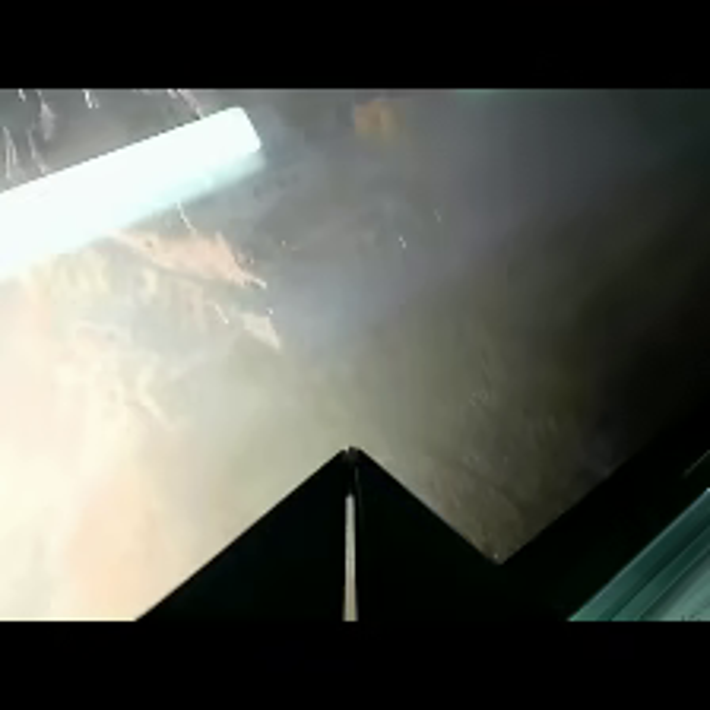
the spot at (248, 280) observed depth:
49.3 cm
nearer of the spot at (686, 169) and the spot at (26, 454):
the spot at (26, 454)
Euclidean distance the spot at (248, 280) to the spot at (26, 454):
17.1 cm
range to the spot at (83, 258):
45.7 cm
estimated depth of the spot at (448, 337):
54.3 cm
distance from camera to the spot at (166, 141):
48.6 cm
the spot at (686, 169) / the spot at (293, 350) distance:
40.5 cm
